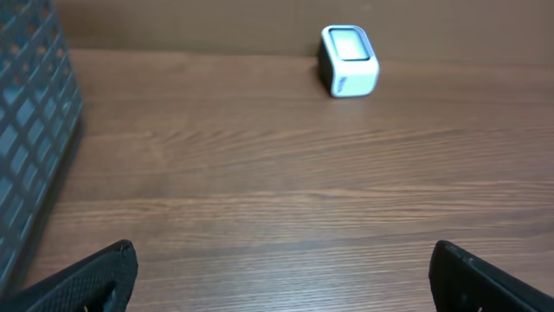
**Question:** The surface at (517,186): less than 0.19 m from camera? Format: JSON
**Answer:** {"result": false}

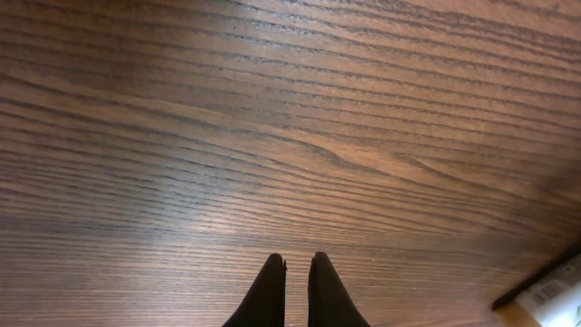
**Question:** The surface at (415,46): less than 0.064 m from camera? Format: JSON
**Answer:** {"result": false}

